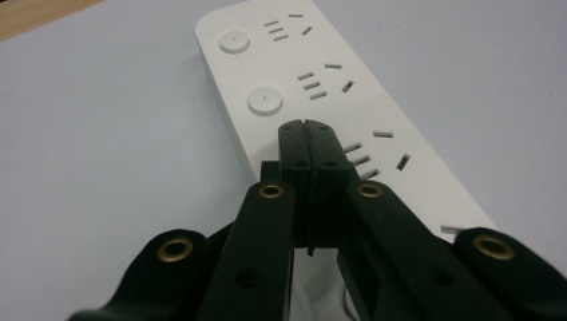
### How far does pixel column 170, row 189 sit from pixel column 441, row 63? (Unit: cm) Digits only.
17.5

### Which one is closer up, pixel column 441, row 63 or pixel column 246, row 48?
pixel column 246, row 48

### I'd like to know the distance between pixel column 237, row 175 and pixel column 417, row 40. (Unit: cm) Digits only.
14.8

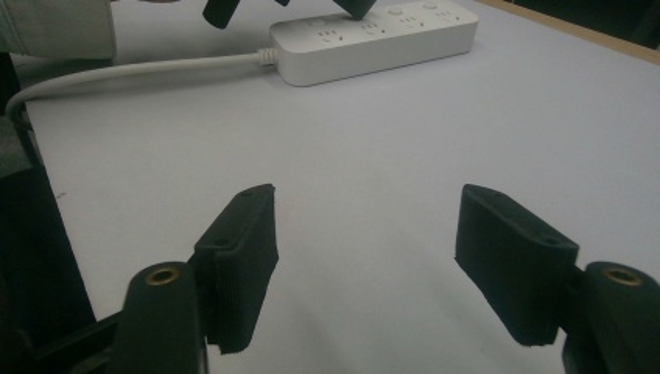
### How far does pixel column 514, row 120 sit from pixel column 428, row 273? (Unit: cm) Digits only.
16.5

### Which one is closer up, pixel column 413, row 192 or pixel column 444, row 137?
pixel column 413, row 192

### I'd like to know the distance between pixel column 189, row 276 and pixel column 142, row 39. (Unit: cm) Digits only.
36.6

